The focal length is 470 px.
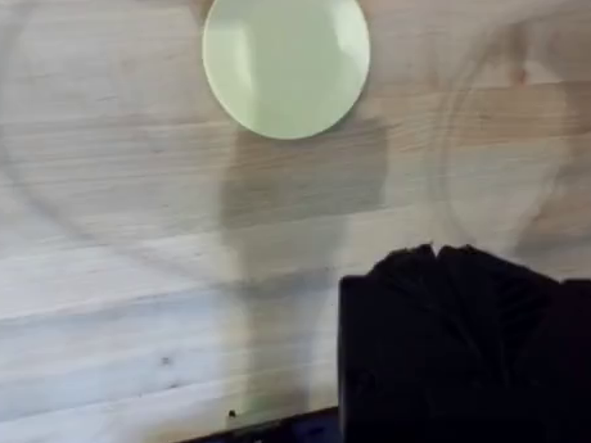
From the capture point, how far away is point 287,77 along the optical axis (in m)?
0.331

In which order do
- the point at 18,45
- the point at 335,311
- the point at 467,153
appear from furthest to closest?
the point at 335,311 > the point at 467,153 > the point at 18,45

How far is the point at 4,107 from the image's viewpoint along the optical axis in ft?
1.025

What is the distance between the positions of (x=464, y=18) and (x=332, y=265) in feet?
0.712

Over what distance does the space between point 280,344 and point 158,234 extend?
0.144 m

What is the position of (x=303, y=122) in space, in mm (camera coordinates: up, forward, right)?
(72, 341, 6)

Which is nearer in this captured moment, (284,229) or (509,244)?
(284,229)

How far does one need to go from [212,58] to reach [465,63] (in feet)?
0.622

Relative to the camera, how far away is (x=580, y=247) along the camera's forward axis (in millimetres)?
436

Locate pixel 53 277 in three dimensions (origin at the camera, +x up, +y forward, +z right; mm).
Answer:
(-42, 357, -177)

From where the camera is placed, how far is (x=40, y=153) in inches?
12.81

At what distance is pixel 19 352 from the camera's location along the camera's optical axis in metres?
0.373

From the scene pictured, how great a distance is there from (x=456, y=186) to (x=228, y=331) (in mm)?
229

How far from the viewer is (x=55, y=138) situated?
0.324m

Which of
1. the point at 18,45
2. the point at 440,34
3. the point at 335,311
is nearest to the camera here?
the point at 18,45

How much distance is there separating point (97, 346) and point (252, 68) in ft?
0.811

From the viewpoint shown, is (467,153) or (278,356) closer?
(467,153)

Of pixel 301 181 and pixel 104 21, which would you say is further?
pixel 301 181

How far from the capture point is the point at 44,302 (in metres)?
0.362

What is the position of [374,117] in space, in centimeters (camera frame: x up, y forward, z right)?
(8.0, 35.5, 6.1)

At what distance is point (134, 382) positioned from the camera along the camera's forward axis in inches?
15.75

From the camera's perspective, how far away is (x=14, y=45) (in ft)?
0.989

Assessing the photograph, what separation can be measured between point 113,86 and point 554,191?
37.0 centimetres
